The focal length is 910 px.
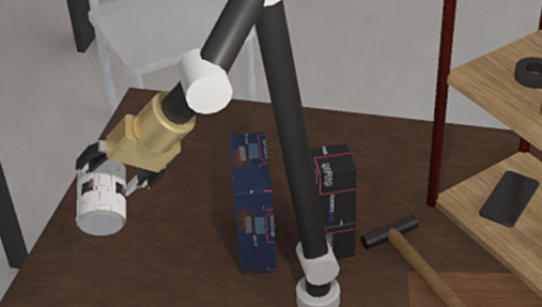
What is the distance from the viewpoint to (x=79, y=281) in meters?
1.64

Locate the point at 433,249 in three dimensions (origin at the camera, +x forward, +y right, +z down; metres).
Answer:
(1.659, 0.295, 0.175)

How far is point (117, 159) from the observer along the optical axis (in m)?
1.21

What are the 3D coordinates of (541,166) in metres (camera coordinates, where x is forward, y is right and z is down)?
(1.793, 0.535, 0.026)

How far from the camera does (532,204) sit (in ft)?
5.62

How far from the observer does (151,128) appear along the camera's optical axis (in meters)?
1.16

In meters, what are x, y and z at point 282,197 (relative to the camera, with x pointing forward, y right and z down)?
(1.782, 0.023, 0.085)

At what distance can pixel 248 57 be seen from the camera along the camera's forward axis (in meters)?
2.95

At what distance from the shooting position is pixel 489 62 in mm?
1569

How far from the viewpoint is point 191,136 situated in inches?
76.28

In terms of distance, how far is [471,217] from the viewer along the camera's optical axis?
1694mm

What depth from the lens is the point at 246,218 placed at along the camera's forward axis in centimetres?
154.3
